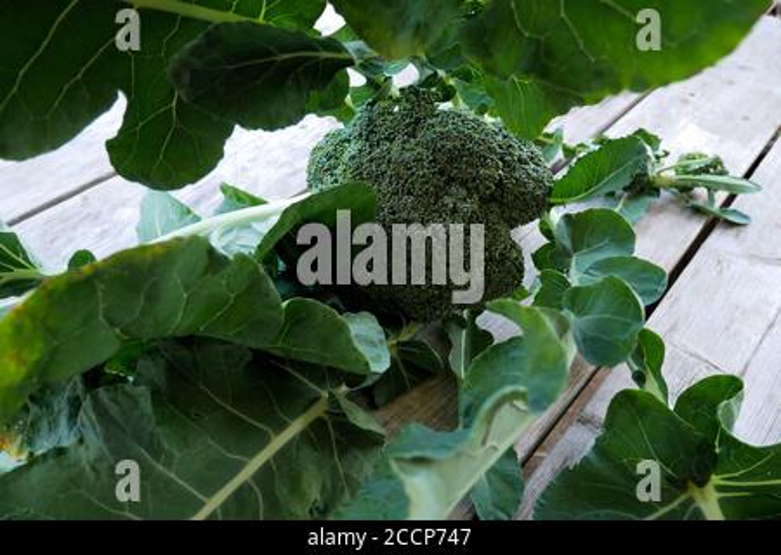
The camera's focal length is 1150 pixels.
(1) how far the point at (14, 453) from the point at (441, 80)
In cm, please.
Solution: 37.6 cm
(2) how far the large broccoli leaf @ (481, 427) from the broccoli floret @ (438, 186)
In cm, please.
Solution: 23.2 cm
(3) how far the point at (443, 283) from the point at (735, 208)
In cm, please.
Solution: 32.0 cm
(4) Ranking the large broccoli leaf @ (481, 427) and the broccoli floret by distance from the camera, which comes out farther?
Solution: the broccoli floret
